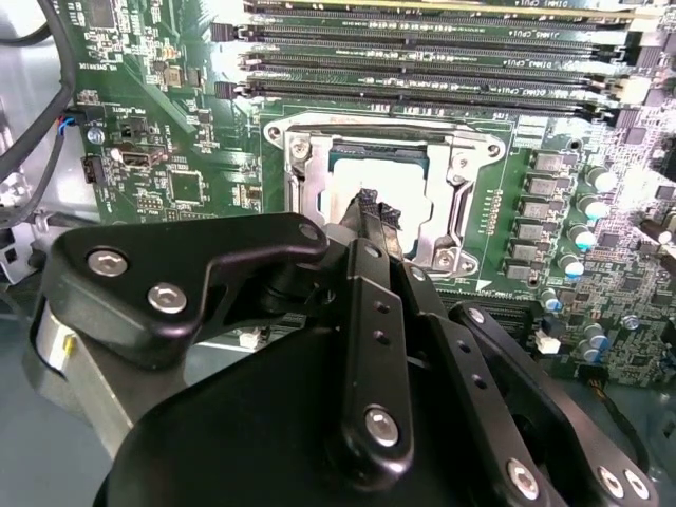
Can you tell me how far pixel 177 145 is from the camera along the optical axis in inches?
7.65

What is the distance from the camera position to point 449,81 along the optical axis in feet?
0.537

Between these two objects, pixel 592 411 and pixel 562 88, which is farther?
pixel 592 411

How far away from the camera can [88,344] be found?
69 millimetres

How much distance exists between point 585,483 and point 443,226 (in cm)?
12.4

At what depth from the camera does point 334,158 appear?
0.180 meters

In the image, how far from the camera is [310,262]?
0.108 meters

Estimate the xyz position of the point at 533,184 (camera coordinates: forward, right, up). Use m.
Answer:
(0.172, 0.082, 0.028)

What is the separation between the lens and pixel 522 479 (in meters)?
0.064

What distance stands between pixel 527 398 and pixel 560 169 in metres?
0.108

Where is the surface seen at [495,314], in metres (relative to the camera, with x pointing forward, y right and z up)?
(0.209, 0.080, -0.031)

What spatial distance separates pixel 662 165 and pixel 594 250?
1.70 inches

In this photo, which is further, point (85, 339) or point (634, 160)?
point (634, 160)

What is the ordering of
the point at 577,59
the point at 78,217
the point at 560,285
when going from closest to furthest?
the point at 577,59 → the point at 560,285 → the point at 78,217

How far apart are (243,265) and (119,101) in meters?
0.143

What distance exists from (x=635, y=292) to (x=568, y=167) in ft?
0.239

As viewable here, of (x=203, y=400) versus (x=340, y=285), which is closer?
(x=203, y=400)

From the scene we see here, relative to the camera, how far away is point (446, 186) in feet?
0.588

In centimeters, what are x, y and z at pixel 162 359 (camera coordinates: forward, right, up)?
(7.0, -2.9, -1.8)

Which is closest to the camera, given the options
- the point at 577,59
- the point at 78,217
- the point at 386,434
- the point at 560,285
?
the point at 386,434

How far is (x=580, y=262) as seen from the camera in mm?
185

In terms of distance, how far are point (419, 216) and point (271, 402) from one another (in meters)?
0.134

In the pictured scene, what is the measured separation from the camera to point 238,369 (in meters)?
0.071
